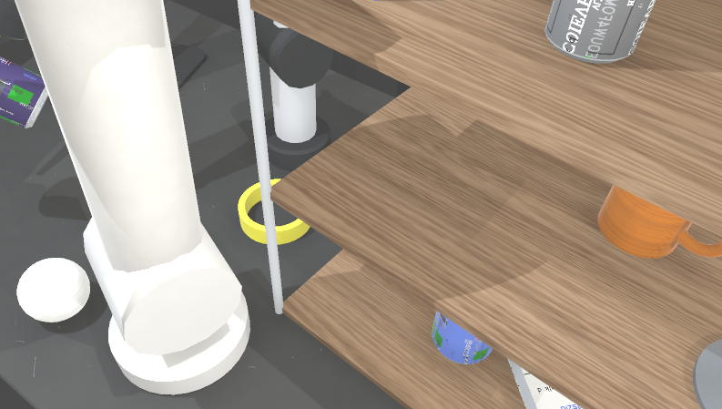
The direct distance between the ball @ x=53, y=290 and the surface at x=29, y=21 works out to 13.1 inches.
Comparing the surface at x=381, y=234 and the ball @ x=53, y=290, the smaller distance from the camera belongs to the surface at x=381, y=234.
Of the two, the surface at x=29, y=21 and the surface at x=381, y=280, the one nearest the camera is the surface at x=29, y=21.
